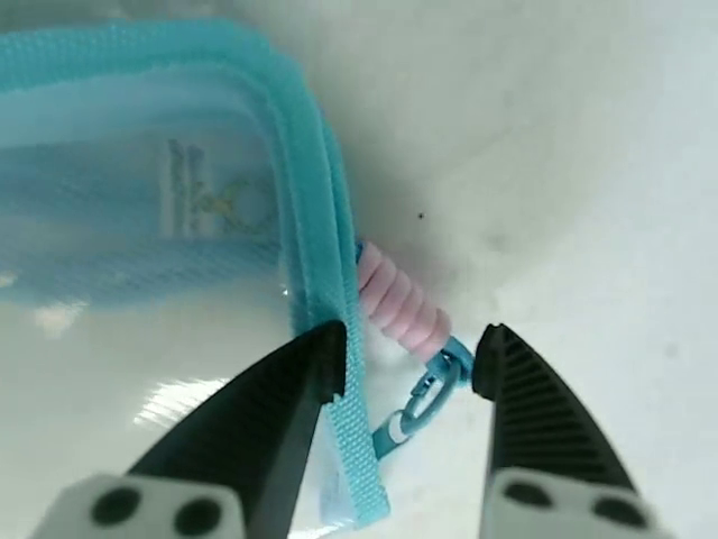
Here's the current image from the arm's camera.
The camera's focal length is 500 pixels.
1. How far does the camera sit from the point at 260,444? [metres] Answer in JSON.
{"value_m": 0.094}
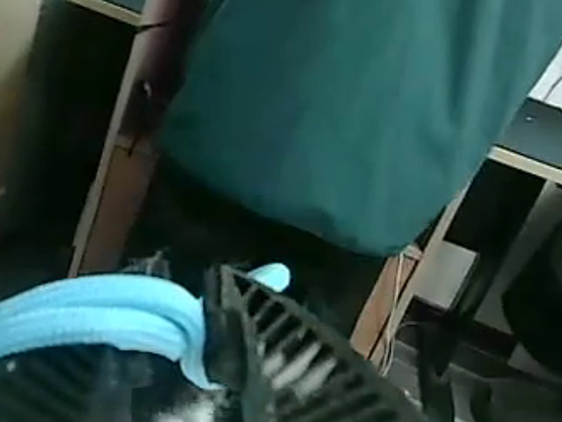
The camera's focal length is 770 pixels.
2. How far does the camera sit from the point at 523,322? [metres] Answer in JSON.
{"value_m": 2.121}
